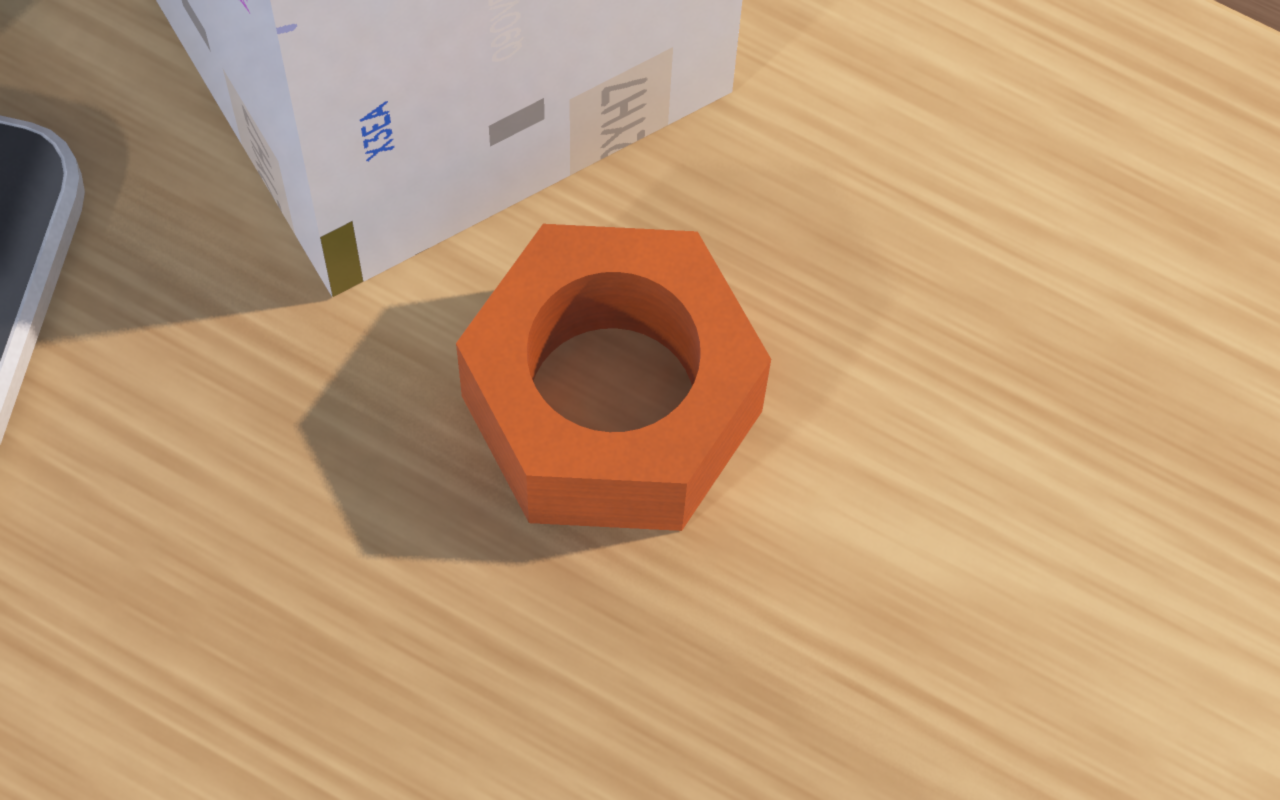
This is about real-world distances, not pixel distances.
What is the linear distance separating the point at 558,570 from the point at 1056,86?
0.362ft

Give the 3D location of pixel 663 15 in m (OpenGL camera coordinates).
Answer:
(0.003, 0.054, -0.381)

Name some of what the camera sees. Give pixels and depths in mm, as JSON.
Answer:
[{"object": "nut", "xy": [637, 298], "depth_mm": 391}]

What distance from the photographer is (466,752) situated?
0.378 m

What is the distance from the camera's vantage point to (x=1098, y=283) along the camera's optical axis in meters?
0.407

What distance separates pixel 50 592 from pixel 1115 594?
153mm

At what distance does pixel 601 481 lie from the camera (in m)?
0.372

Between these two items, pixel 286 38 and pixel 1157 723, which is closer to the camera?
pixel 286 38

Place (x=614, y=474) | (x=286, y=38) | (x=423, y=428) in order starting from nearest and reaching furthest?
(x=286, y=38)
(x=614, y=474)
(x=423, y=428)

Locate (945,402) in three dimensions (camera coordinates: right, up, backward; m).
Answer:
(0.045, 0.000, -0.399)

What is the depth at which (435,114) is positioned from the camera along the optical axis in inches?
14.54

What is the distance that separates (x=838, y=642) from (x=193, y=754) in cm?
9.2

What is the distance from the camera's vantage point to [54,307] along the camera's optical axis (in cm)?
40.2

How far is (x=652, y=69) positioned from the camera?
0.394 m

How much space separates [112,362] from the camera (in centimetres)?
39.9

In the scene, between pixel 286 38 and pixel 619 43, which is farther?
pixel 619 43

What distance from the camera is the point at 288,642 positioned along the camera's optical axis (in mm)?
383

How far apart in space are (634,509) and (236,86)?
0.083 meters
